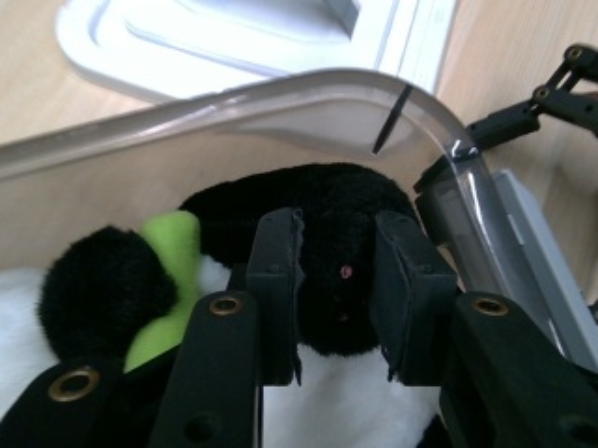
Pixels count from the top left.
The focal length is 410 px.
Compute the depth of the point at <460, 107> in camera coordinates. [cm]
25.8 centimeters.
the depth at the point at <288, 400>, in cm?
9.6 centimeters.
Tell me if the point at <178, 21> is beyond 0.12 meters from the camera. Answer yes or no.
Yes.
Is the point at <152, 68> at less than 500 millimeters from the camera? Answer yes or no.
Yes.
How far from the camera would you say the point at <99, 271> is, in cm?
9.1 centimeters.
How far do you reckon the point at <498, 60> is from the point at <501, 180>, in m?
0.177 meters.
